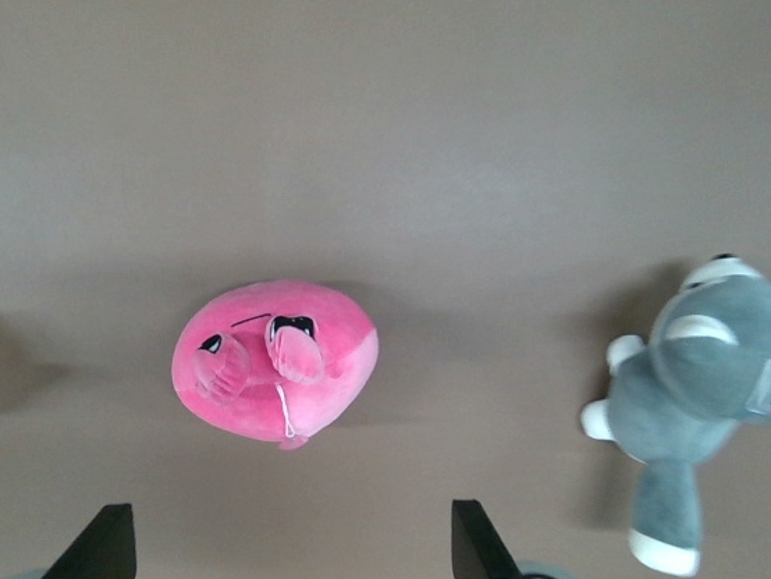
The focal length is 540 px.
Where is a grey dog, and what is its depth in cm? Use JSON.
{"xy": [688, 412], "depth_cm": 44.8}
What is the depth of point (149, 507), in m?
0.617
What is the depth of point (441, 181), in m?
0.534
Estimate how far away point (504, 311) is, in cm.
54.9
